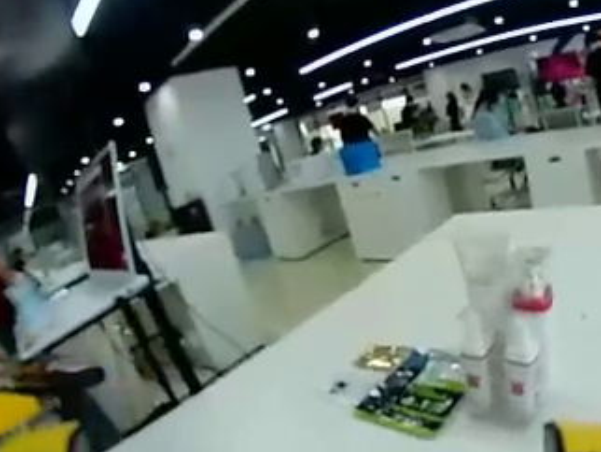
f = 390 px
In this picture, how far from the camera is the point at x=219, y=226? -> 454 cm
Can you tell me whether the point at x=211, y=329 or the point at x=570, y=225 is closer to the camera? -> the point at x=570, y=225
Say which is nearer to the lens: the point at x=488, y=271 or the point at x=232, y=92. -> the point at x=488, y=271
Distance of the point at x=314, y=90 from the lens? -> 534 cm
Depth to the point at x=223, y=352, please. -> 209 cm
